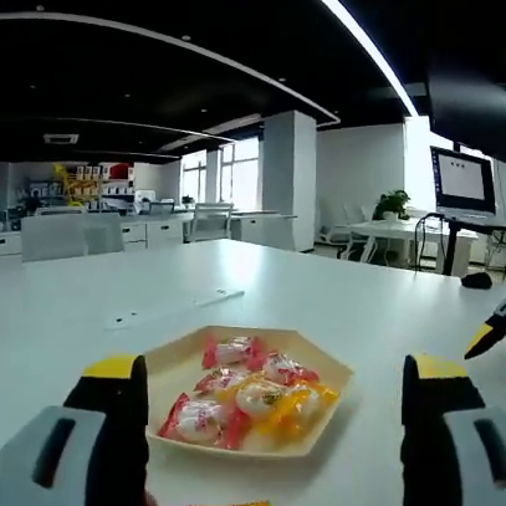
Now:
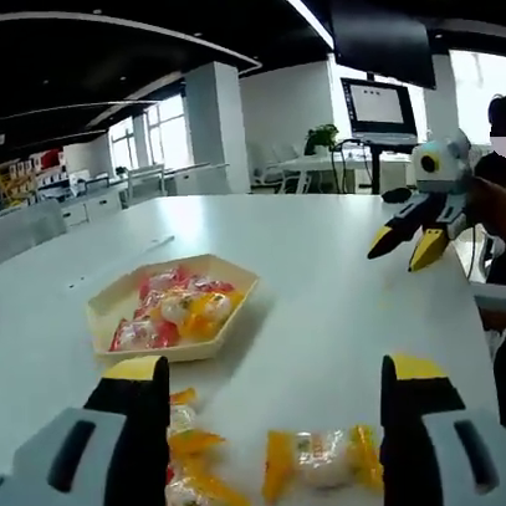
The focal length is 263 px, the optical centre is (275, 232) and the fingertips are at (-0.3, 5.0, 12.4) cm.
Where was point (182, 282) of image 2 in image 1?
[257, 360]
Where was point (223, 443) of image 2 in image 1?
out of view
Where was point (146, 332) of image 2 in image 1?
[213, 421]
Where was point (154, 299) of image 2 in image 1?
[226, 377]
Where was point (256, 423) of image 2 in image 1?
out of view
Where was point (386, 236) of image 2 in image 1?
[485, 336]
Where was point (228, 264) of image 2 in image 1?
[315, 348]
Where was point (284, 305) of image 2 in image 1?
[370, 407]
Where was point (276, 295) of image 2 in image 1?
[362, 393]
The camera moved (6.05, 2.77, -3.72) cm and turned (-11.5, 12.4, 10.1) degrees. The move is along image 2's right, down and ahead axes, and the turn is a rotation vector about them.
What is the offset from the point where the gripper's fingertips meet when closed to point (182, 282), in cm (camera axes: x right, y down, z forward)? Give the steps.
Match in image 1: (257, 360)
Lens distortion: too large to triangulate
Depth by eye ≈ 31.9 cm
Right of the camera ≈ -12.0 cm
Down from the camera ≈ 6.5 cm
From the fingertips = (right, down, depth) - fingertips = (-12.0, 6.5, 31.9) - (-0.3, 5.0, 12.4) = (-11.7, 1.5, 19.5) cm
Between the fingers? no
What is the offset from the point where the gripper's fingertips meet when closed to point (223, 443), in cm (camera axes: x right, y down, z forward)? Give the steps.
Match in image 1: out of view, so can't triangulate
Depth by eye ≈ 13.2 cm
Right of the camera ≈ -3.5 cm
Down from the camera ≈ 14.2 cm
From the fingertips = (right, down, depth) - fingertips = (-3.5, 14.2, 13.2) - (-0.3, 5.0, 12.4) = (-3.2, 9.2, 0.8) cm
Between the fingers? no
